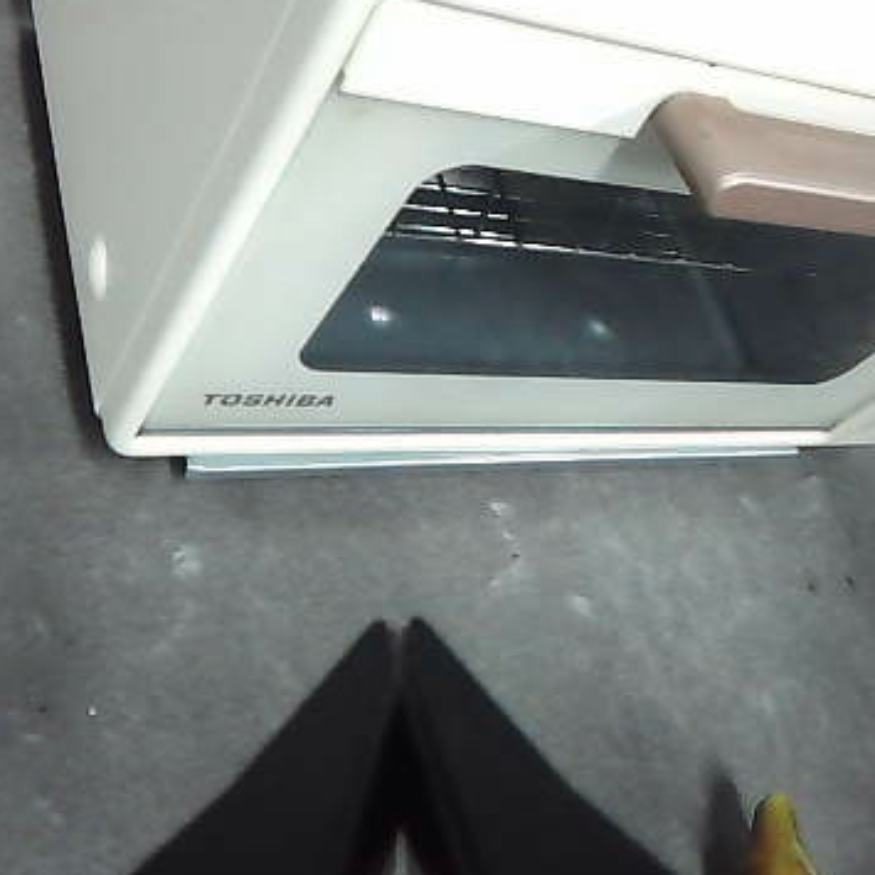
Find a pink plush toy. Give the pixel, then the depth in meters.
not in frame
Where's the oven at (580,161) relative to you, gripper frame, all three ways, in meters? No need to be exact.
0.04 m right, 0.03 m up and 0.15 m forward
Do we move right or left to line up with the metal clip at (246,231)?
metal clip not visible
